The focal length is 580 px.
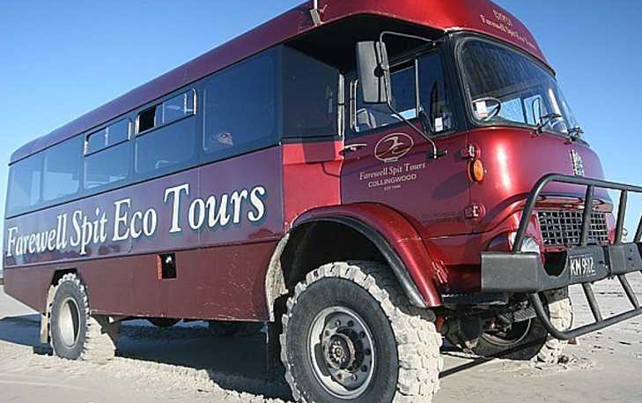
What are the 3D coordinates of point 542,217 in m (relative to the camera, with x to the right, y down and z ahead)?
(1.56, 0.11, 4.09)

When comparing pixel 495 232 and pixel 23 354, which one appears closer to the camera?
pixel 495 232

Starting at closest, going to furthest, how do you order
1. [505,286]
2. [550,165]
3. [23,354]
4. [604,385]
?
[505,286]
[550,165]
[604,385]
[23,354]

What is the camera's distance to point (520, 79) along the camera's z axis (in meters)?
4.78

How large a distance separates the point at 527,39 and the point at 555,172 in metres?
1.56

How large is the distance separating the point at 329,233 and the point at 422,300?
1.27 metres

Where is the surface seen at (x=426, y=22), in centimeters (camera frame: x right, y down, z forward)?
(80, -136, 438)

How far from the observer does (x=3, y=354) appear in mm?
8714

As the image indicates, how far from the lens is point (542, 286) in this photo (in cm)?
364

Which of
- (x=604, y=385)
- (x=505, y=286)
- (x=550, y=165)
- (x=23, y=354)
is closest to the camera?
(x=505, y=286)

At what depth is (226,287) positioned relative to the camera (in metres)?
5.62

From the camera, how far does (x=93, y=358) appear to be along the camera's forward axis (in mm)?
8153

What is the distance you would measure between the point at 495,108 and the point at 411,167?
2.46 ft

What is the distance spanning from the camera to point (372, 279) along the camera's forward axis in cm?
422

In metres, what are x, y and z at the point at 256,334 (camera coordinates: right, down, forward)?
(-1.10, 2.29, 10.07)

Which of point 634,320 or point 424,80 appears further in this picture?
point 634,320

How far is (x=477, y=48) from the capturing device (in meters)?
4.46

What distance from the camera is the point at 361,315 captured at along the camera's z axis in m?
4.26

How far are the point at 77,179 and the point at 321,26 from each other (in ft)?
17.6

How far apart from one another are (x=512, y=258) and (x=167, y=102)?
15.4ft

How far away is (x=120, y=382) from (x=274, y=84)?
12.1 feet

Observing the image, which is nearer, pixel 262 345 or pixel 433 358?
pixel 433 358

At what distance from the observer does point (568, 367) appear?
19.4ft
